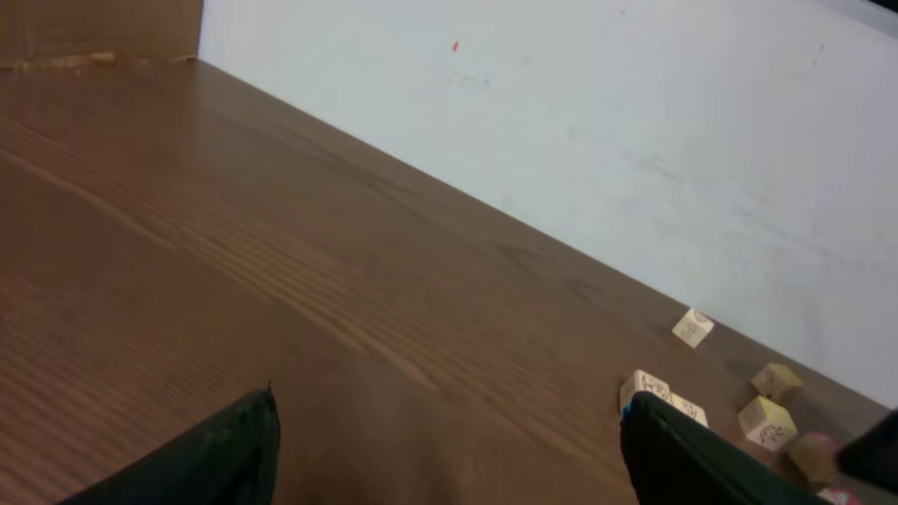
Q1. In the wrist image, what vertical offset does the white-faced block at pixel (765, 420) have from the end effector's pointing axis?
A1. Go 24.4 cm down.

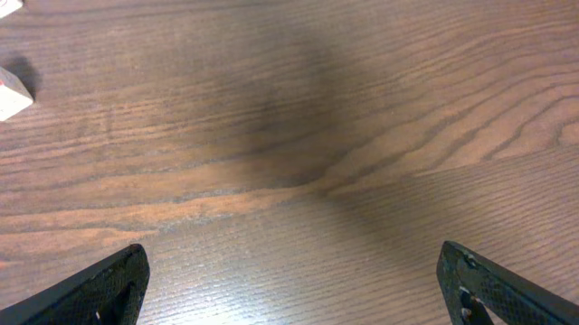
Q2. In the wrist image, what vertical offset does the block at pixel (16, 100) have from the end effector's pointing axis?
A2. Go 1.9 cm up.

